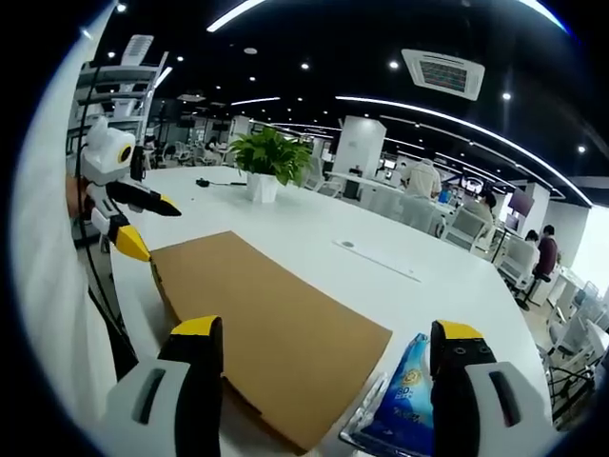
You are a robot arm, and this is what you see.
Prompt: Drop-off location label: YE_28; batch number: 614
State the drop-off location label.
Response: YE_28

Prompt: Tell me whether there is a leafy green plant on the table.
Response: Yes, a leafy green plant stands on the table.

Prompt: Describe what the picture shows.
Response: A white table in a large open office holds a brown cardboard item, a blue packet and a potted plant, with black, grey and yellow gripper fingers in the foreground and people in the background.

Prompt: Depth-wise, which is further back, the surface at (471, 301) or the surface at (444, 245)? Reply in plain English.
Response: The farther one is the surface at (444, 245).

Prompt: Could you work out the distance between the box near (271, 319) and the surface at (277, 273)? A rough figure will do. Reply in plain English.
Response: That's roughly 8 centimeters.

Prompt: Camera-wise, the surface at (271, 170) or the surface at (205, 147), which is closer? Reply in plain English.
Response: The surface at (271, 170).

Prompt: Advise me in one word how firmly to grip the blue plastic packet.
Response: Gently

Prompt: What depth would a depth sensor at the camera report for the box near (271, 319)? A rough figure will do. Reply in plain English.
Response: Looks like 17 centimeters.

